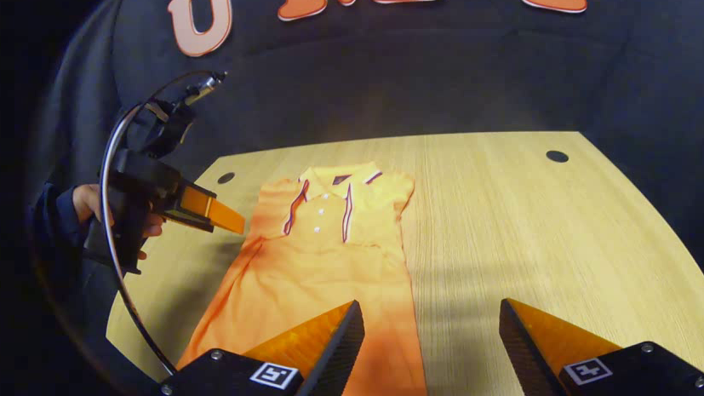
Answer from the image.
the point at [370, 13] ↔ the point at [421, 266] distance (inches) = 21.1
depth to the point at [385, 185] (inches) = 19.8
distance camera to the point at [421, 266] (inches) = 13.4
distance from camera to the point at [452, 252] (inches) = 13.6
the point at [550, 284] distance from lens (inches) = 10.0
